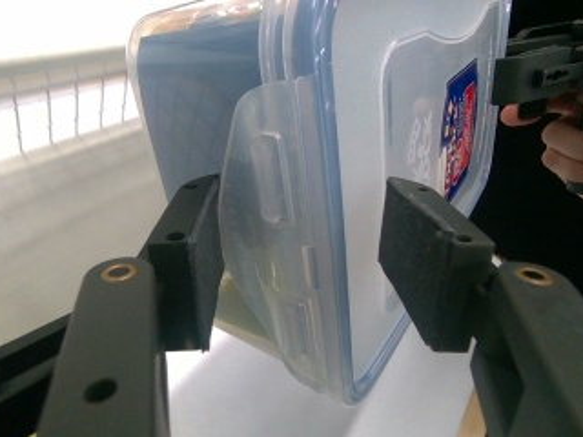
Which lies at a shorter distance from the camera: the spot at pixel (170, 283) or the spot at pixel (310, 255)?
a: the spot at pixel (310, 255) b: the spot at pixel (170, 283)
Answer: b
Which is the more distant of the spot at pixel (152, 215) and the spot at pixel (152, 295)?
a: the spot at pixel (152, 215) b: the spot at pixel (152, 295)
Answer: a
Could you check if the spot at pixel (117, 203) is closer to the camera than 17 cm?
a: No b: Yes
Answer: a
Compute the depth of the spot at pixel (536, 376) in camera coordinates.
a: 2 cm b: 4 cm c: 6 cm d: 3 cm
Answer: c
